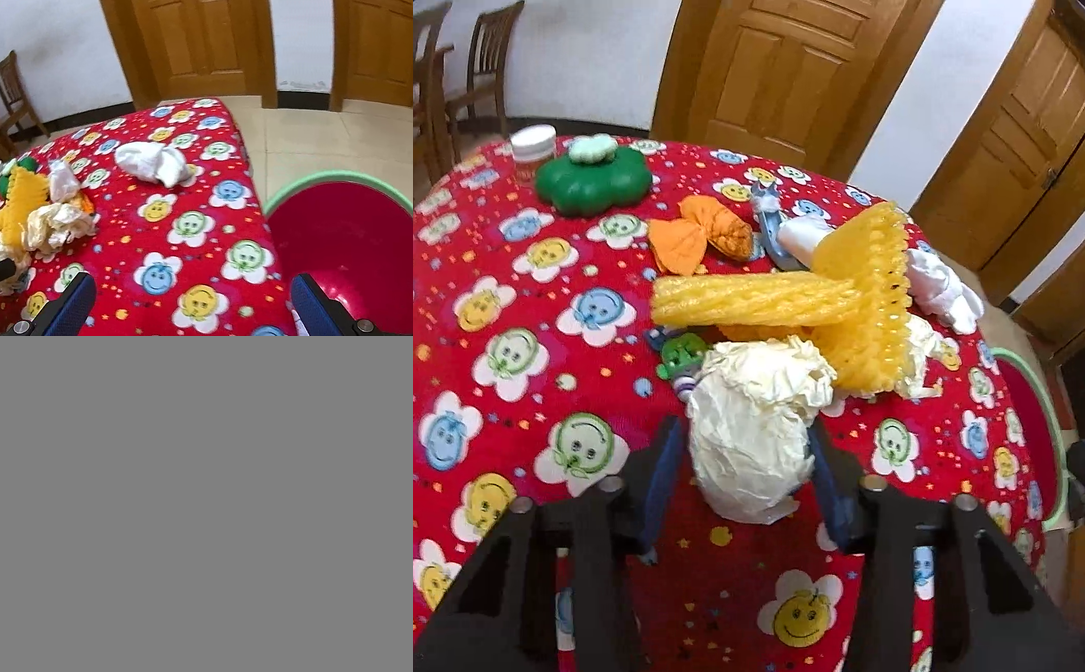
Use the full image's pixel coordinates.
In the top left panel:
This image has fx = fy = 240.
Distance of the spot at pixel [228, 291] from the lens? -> about 0.157 meters
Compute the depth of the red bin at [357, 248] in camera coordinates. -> about 0.303 meters
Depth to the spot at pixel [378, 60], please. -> about 1.278 meters
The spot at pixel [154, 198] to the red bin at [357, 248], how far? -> about 0.305 meters
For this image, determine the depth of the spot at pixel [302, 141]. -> about 1.217 meters
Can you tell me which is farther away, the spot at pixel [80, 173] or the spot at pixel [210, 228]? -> the spot at pixel [80, 173]
